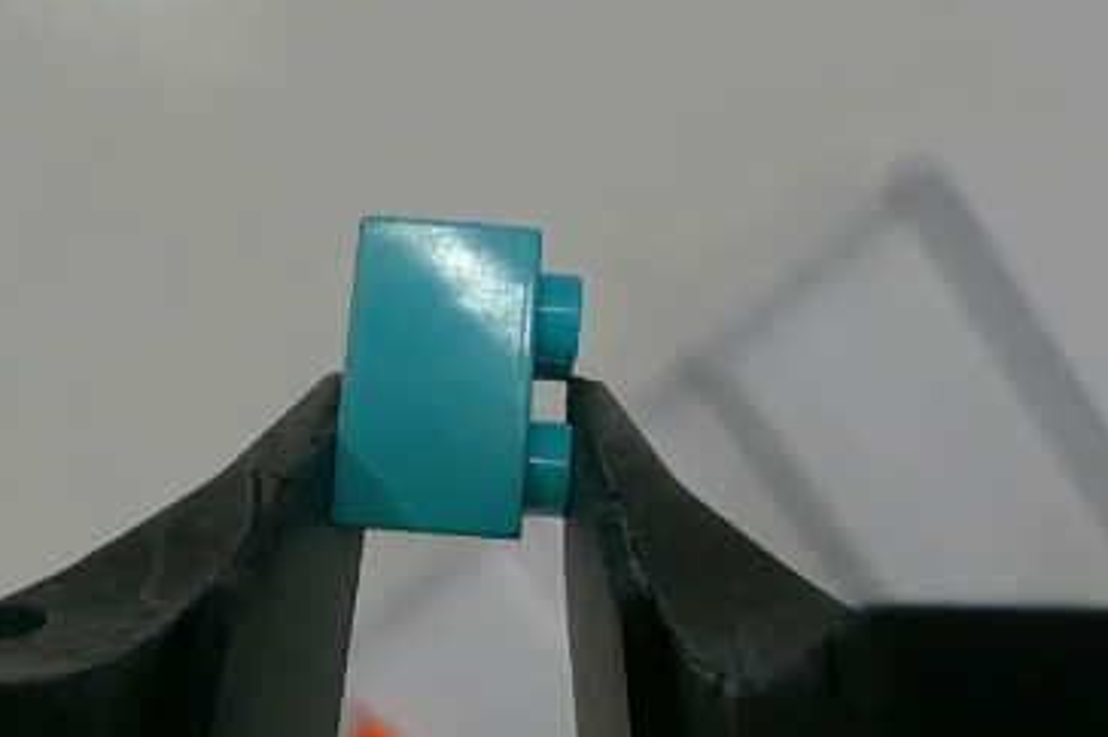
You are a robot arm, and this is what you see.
Need depth of the teal brick from the camera. Use centimetres. Just the number.
12.3

What would the teal brick measure tip to tip, in centimetres? Just the number.
3.2

Determine the physical width of the teal brick. Use centimetres. Just the number.
2.0

